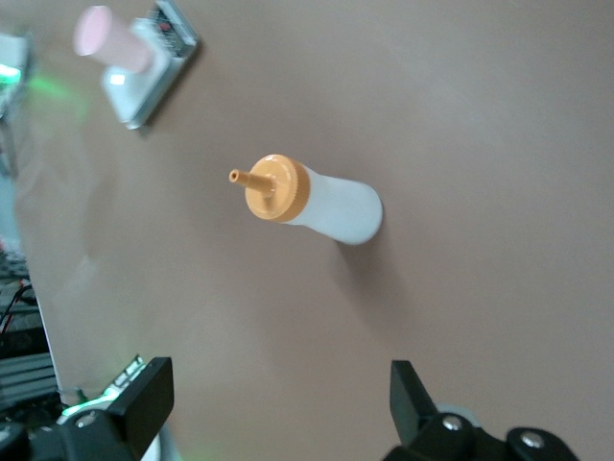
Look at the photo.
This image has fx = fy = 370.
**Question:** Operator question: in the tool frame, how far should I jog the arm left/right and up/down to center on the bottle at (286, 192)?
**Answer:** Left 0.6 centimeters / up 7.5 centimeters.

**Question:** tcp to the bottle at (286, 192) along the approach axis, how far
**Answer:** Roughly 13.2 centimeters.

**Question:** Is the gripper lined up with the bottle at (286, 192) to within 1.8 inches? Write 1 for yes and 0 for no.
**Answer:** 0

